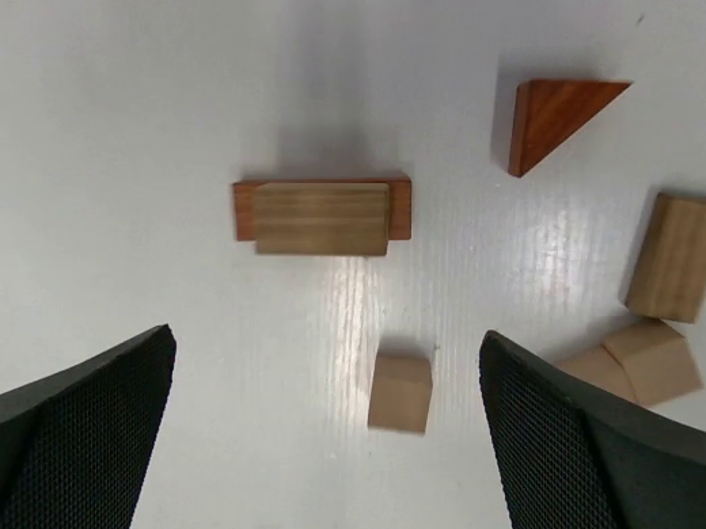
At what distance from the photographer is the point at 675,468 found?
0.198 ft

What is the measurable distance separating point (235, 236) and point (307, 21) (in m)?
0.11

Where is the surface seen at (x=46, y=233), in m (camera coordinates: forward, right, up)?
(0.294, -0.172, 0.017)

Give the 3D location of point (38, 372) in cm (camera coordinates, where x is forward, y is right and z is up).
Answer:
(31.7, -19.2, -6.6)

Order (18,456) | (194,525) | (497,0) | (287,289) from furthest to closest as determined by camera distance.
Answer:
(194,525) > (287,289) > (497,0) > (18,456)

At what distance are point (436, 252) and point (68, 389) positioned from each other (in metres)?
0.21

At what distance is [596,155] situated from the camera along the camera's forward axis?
25.8 cm

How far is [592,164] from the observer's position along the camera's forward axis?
26.0 centimetres

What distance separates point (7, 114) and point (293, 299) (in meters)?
0.18

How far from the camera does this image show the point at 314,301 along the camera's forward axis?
290 mm

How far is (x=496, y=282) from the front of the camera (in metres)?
0.28

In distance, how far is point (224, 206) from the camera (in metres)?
0.28

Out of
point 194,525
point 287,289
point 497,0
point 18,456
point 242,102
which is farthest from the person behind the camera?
point 194,525

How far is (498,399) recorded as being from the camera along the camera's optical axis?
0.13 meters

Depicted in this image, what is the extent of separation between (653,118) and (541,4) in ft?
0.25

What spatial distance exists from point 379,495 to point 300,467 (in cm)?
5.1

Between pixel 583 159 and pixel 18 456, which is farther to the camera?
pixel 583 159

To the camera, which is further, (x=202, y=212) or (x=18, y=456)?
(x=202, y=212)

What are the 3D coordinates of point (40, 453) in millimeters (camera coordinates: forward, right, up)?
(84, -51, -31)

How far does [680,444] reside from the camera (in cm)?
7.2

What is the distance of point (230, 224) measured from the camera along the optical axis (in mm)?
283

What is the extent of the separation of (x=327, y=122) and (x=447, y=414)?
17.2 cm

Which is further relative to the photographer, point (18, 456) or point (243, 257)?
point (243, 257)
